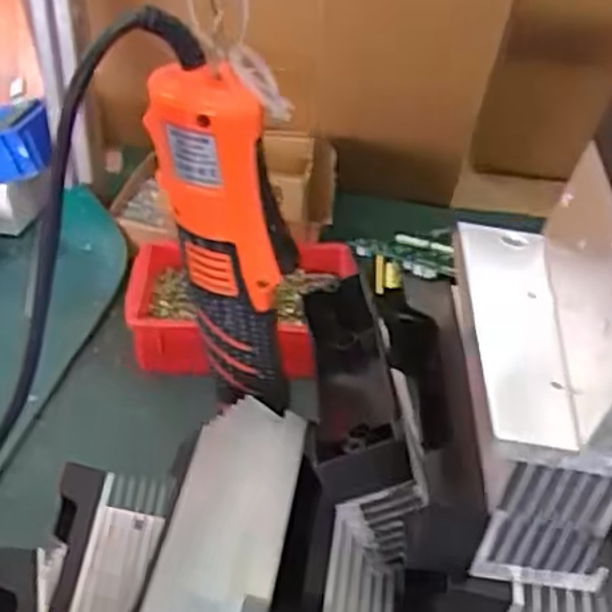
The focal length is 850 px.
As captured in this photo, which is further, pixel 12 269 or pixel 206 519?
pixel 12 269

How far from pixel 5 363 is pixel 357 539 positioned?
0.764 m

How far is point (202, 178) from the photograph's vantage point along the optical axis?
1.180 feet

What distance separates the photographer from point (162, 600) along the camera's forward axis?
32.5 cm

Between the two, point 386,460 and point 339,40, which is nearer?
point 386,460

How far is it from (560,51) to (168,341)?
616mm

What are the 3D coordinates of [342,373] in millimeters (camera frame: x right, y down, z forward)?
(17, 31, 395)

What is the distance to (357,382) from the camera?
394mm

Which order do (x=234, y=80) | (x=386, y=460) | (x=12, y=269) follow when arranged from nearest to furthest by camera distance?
(x=386, y=460)
(x=234, y=80)
(x=12, y=269)

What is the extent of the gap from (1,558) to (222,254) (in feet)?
0.623

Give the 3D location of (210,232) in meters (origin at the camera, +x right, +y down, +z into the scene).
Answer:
(-0.042, -0.033, 0.378)

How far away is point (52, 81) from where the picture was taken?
0.841 m

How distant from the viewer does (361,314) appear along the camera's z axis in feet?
1.309

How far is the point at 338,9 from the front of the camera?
1144mm

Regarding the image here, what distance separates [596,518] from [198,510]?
169 mm

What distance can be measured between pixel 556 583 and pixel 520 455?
6.4 centimetres

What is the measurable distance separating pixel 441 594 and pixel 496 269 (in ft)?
0.444

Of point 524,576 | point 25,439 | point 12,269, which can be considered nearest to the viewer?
point 524,576

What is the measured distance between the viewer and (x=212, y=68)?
35.1 centimetres

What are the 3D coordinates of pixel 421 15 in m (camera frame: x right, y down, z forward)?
(0.136, -0.346, 1.031)

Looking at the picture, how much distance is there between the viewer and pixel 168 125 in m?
0.347

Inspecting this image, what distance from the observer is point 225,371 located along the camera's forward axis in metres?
0.422

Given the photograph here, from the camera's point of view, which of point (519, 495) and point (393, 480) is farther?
point (393, 480)
